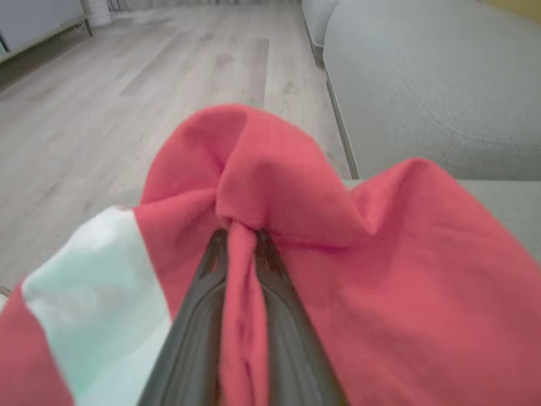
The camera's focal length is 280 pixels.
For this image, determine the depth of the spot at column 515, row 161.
0.409 metres.
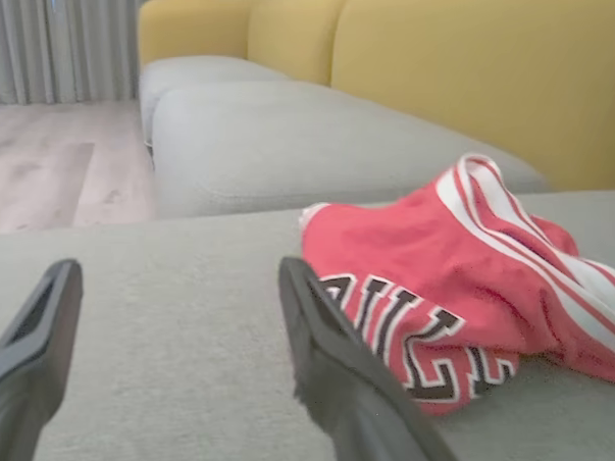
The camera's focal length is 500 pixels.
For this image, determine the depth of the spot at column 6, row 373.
0.065 metres.
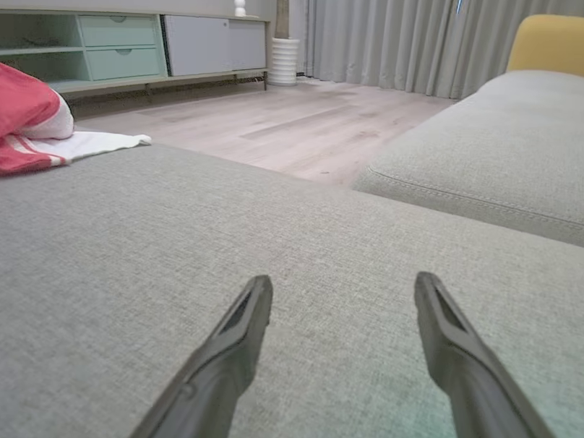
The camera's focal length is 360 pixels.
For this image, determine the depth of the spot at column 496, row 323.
0.129 metres.
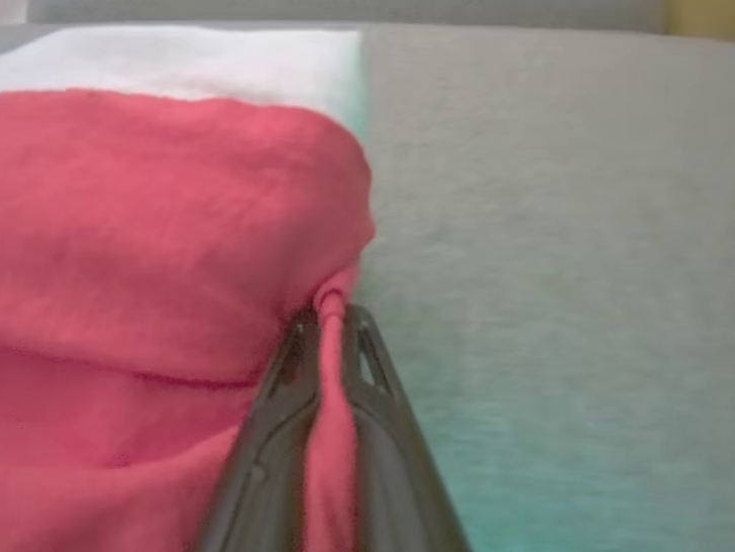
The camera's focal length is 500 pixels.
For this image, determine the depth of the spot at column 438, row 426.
0.129 metres.
